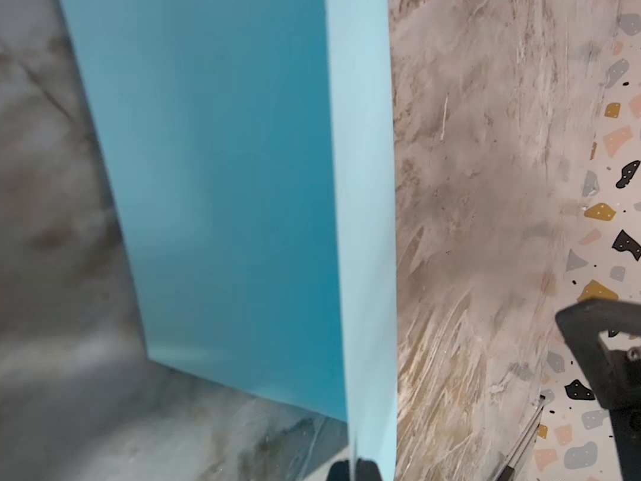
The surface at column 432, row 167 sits 18.3 cm from the camera.
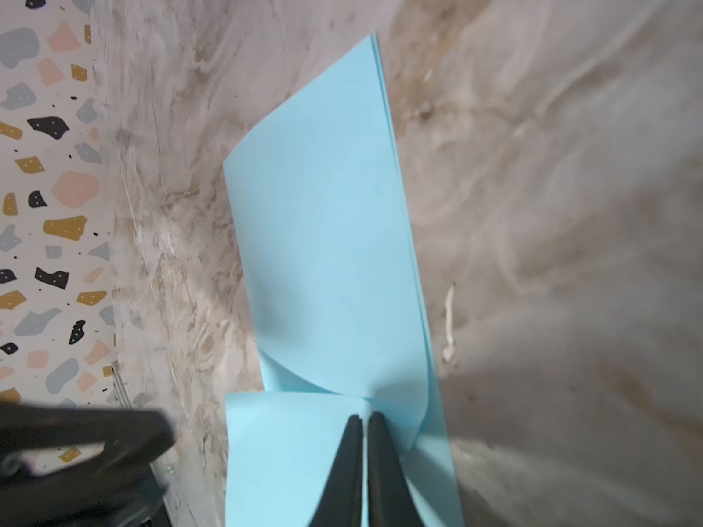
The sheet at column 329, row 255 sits 10.6 cm from the camera.
